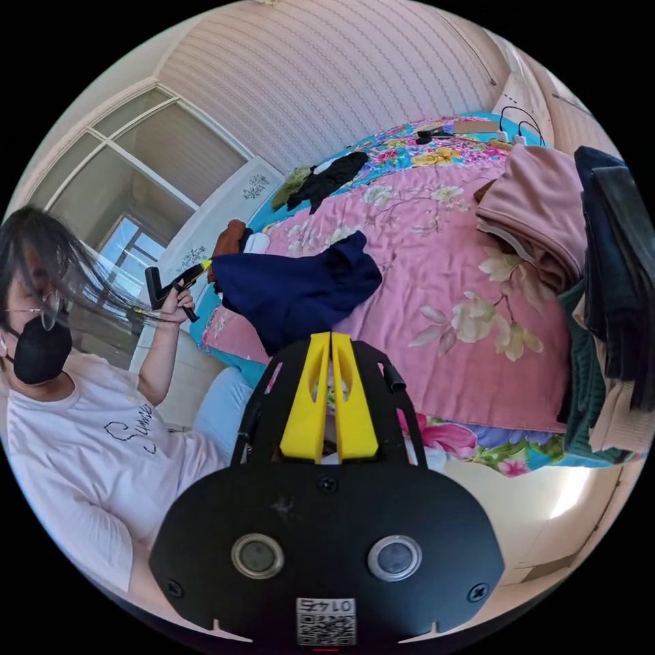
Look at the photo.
the depth at point column 427, row 428? Reply in plain English.
Answer: It's 25.4 cm away.
Depth estimate for point column 203, row 222, please. Reply in plain English.
Answer: It's about 118.6 cm away.
the depth at point column 425, row 334? Reply in plain English.
Answer: Maybe 28.9 cm.
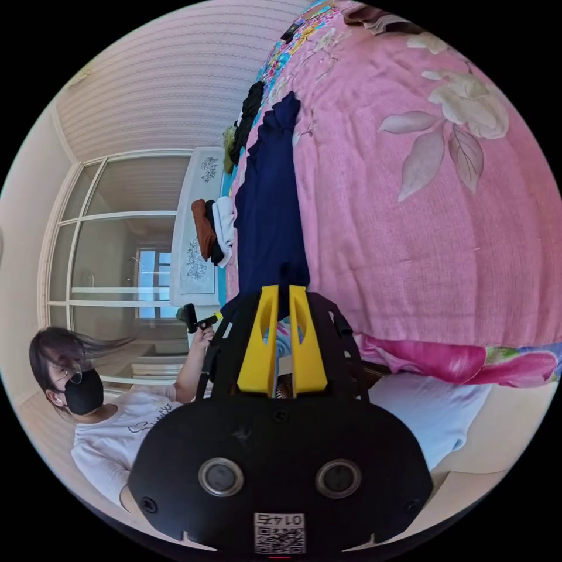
the depth at point column 205, row 403? Reply in plain English.
Answer: It's 4.5 cm away.
Depth estimate for point column 397, row 373, please. Reply in plain English.
Answer: It's about 15.3 cm away.
the depth at point column 286, row 223? Reply in plain English.
Answer: Maybe 25.1 cm.
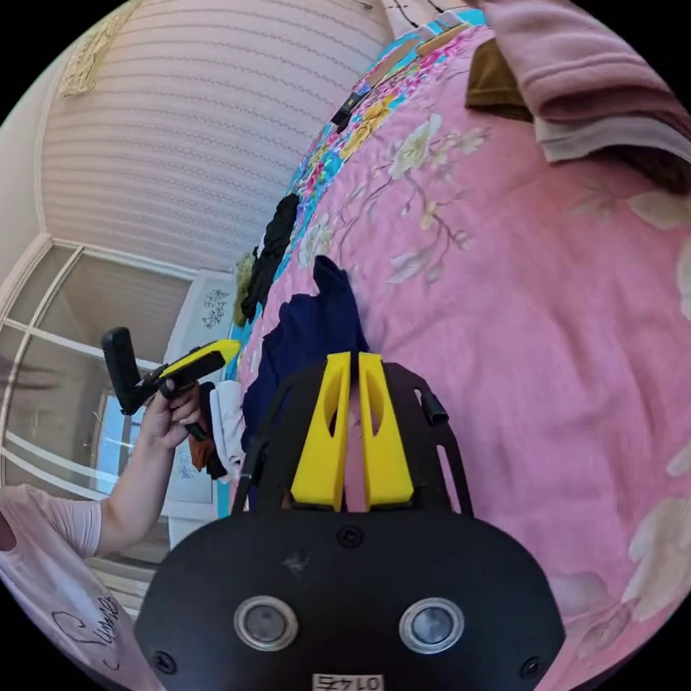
the depth at point column 403, row 332? Reply in plain English.
Answer: It's 17.2 cm away.
Depth estimate for point column 475, row 214, please. Reply in plain English.
Answer: It's about 13.5 cm away.
the depth at point column 173, row 226? Reply in plain English.
Answer: Maybe 137.2 cm.
